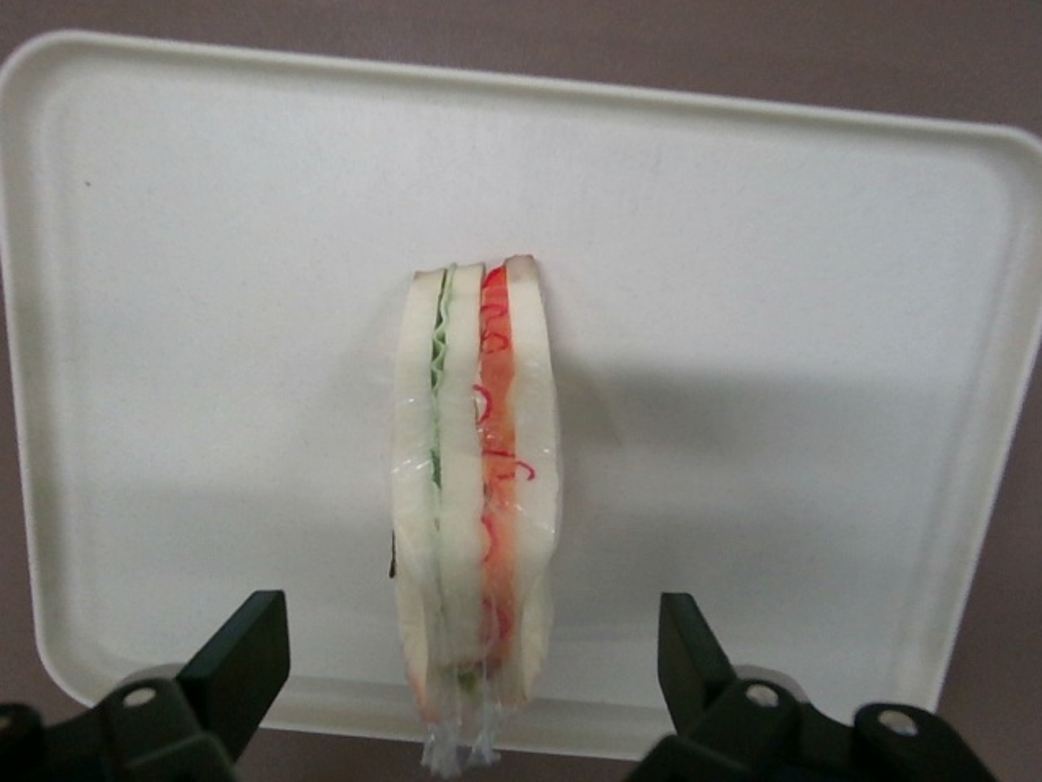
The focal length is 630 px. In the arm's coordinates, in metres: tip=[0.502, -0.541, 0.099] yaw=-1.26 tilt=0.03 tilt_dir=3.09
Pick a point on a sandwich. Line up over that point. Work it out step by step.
Sandwich: at (476, 507)
Going straight down, the gripper lands at: (480, 588)
Error right in the image: about -0.001 m
Error up in the image: about 0.019 m
Image right, in the arm's axes = (cos(yaw), sin(yaw)) = (cos(-1.26), sin(-1.26)) = (0.306, -0.952)
Image up, in the arm's axes = (-sin(yaw), cos(yaw)) = (0.952, 0.306)
Move = error right * image right + error up * image up = -0.001 * (0.306, -0.952) + 0.019 * (0.952, 0.306) = (0.018, 0.007) m
New position = tip + move = (0.502, -0.541) + (0.018, 0.007) = (0.520, -0.534) m
Distance to move = sqrt(0.018^2 + 0.007^2) = 0.019 m
Already lined up (within 0.02 m)? 0.019 < 0.02, so yes
